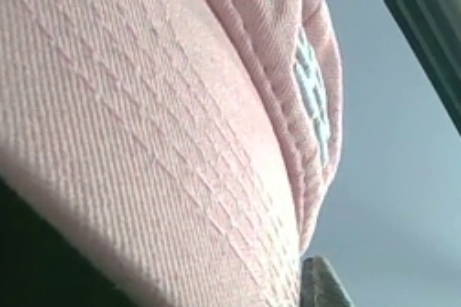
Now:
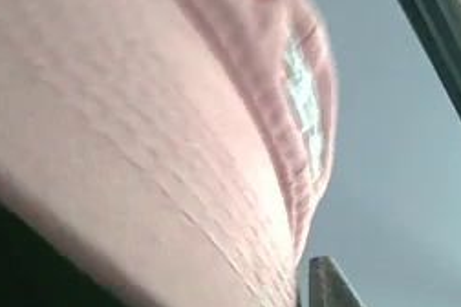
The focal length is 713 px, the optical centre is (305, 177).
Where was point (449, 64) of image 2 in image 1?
[428, 20]
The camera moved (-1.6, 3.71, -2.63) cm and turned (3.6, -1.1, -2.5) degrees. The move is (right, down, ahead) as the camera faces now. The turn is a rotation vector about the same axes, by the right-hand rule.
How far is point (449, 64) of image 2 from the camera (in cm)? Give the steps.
In image 1: (428, 20)
Lens distortion: small
Without the rotation = (428, 20) rotated by (-3.6, 1.1, 2.5) degrees = (446, 72)
Parallax in y = 72 - 64 = 8 px, too small to triangulate
Depth ≈ 330.2 cm
